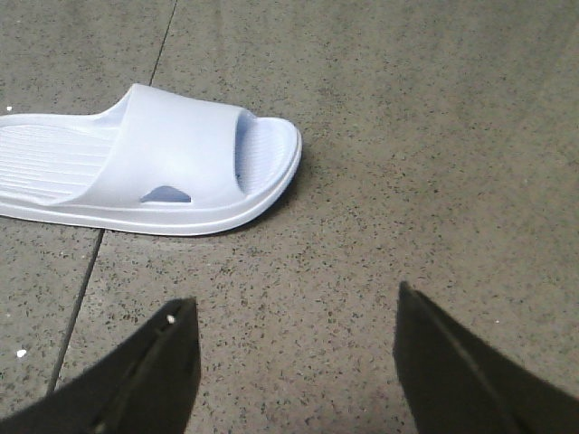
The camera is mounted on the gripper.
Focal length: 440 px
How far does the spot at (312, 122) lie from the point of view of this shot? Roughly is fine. About 39 centimeters from the camera.
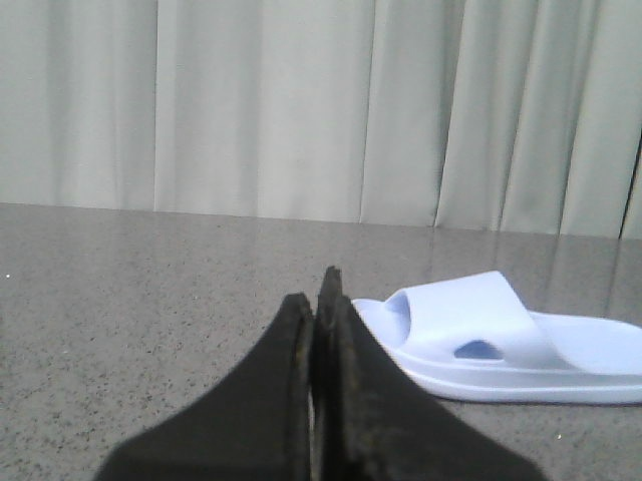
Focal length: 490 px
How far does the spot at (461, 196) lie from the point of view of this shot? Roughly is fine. About 76 centimeters from the camera.
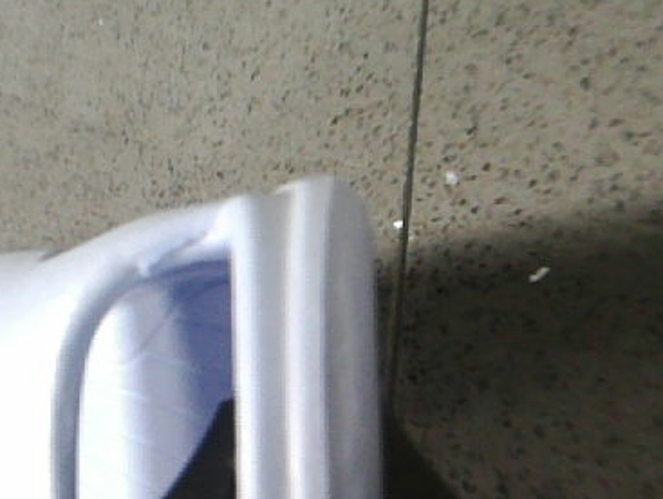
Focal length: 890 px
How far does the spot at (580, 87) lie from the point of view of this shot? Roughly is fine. About 23 centimeters from the camera.
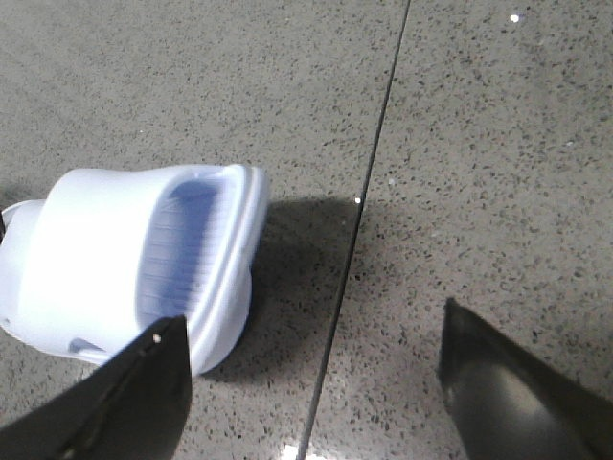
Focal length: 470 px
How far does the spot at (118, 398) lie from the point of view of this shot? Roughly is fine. About 8 centimeters from the camera.
